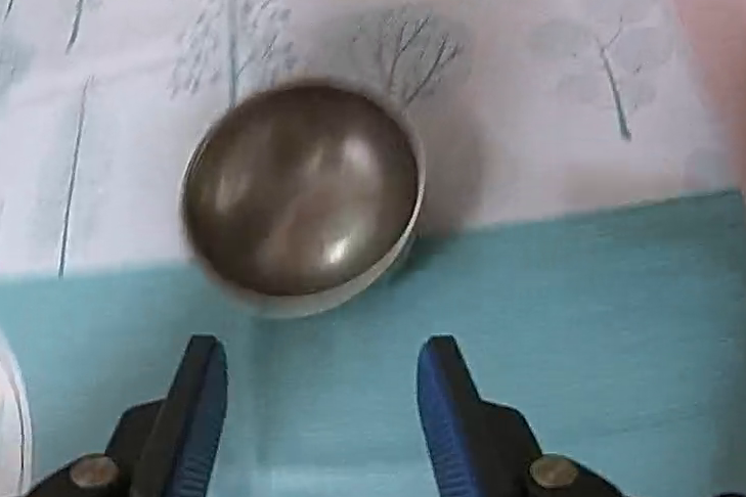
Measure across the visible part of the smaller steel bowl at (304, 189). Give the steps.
Actual size ≈ 10.3 cm
Opposite edges: (229, 290), (376, 99)
Size in the image = √((376 − 229)² + (290 − 99)²) = 241 px
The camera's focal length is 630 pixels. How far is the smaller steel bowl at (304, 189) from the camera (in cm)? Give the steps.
Distance from the camera = focal length × actual size / size in the image = 630 × 10.3 / 241 = 26.9 cm
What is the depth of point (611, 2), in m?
0.321
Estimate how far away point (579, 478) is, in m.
0.075
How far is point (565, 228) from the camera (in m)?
0.280
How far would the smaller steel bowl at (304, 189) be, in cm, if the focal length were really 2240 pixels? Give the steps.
Distance from the camera = focal length × actual size / size in the image = 2240 × 10.3 / 241 = 95.7 cm
